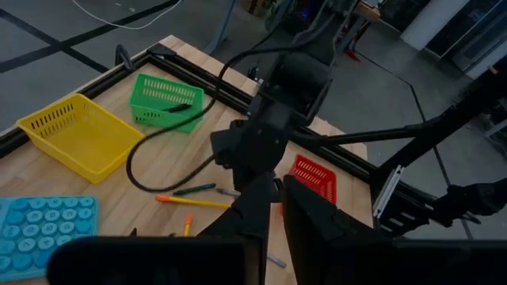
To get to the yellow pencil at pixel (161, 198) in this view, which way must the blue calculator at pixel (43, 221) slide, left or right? Right.
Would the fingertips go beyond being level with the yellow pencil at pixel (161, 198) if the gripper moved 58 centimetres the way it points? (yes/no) Yes.
